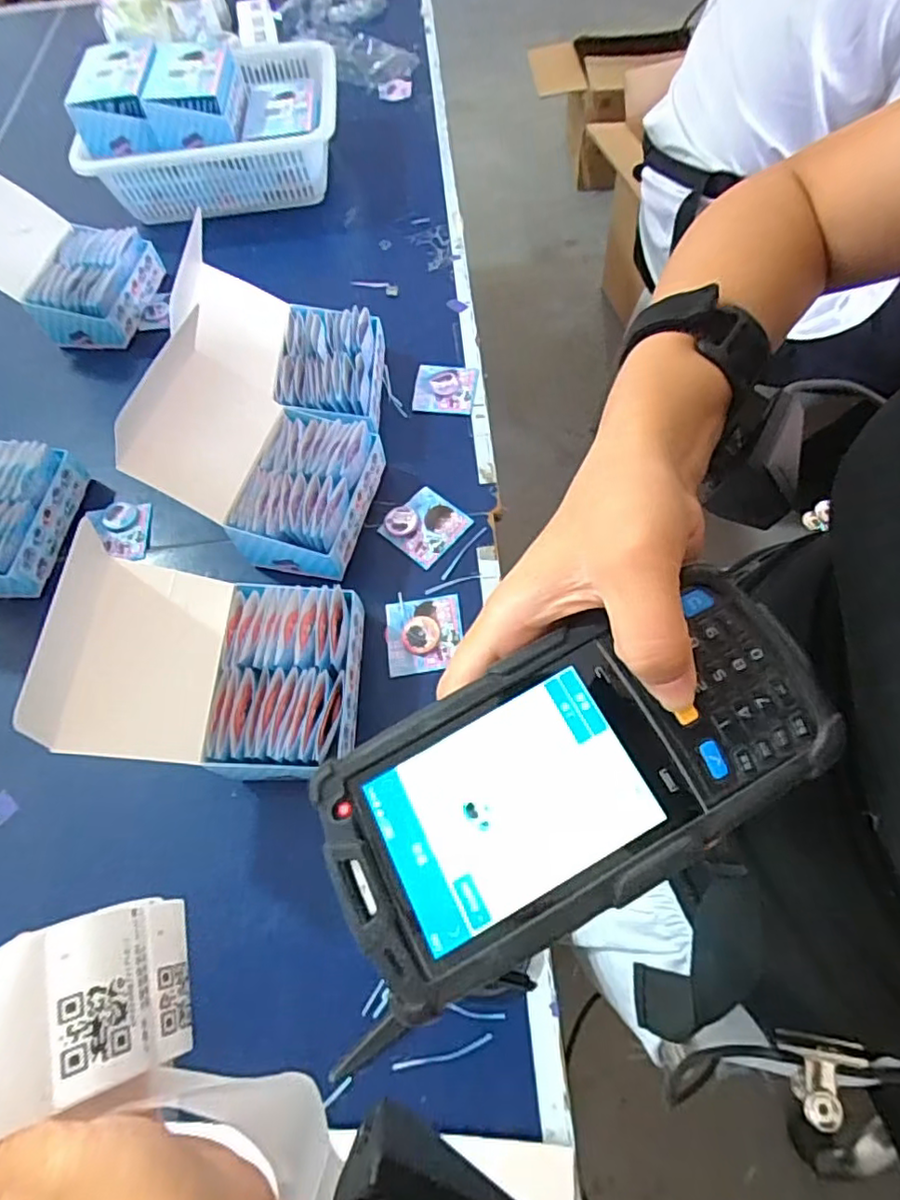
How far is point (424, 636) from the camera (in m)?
0.553
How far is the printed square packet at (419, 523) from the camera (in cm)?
61.2
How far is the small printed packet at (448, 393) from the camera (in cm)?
70.6
